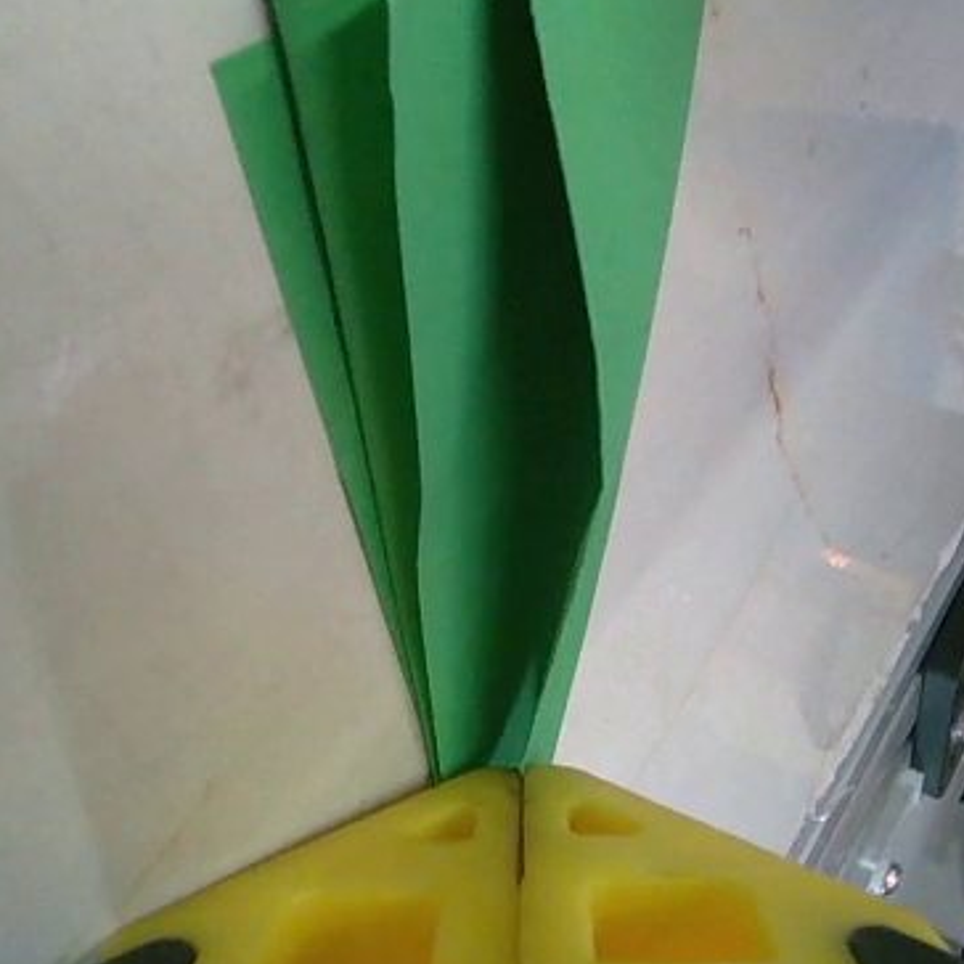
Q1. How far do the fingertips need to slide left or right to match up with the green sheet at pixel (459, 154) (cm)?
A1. Left 0.4 cm.

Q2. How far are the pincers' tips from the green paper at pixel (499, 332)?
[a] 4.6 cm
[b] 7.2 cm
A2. [a]

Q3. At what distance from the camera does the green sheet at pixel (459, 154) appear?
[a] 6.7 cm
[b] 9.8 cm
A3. [a]

